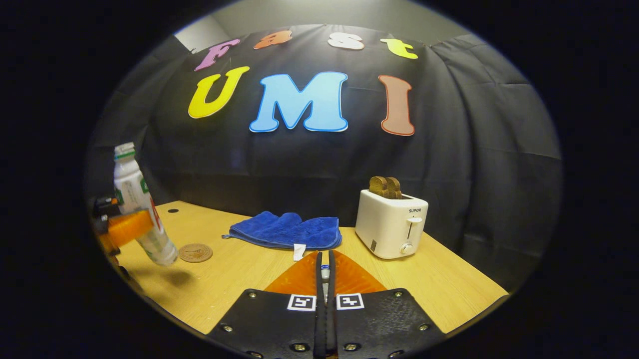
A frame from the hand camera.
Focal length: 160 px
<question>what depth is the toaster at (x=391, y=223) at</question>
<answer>That's 30.8 centimetres.</answer>
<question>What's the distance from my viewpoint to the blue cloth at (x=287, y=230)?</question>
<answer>It's roughly 40.8 centimetres from the lens.</answer>
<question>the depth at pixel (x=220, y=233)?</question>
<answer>Around 39.8 centimetres.</answer>
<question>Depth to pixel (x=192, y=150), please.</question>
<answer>It's roughly 53.9 centimetres from the lens.</answer>
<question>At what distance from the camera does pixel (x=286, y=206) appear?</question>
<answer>Estimated at 56.8 centimetres.</answer>
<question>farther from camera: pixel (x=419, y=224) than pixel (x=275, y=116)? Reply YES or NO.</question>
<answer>NO.</answer>
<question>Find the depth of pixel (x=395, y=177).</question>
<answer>The camera is 53.7 centimetres from pixel (x=395, y=177).</answer>
